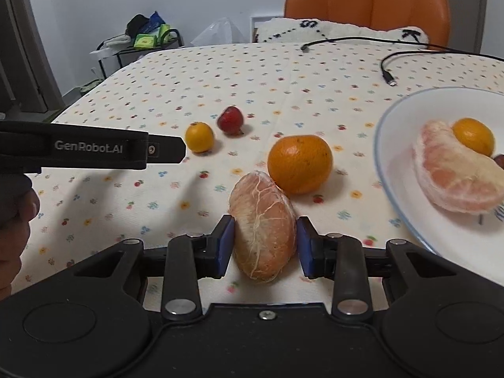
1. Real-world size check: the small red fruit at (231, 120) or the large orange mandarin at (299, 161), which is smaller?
The small red fruit.
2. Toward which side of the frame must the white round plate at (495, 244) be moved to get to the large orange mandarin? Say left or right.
Left.
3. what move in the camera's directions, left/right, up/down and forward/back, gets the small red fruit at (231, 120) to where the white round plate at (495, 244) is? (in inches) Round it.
Right by 7in; down by 3in; back by 5in.
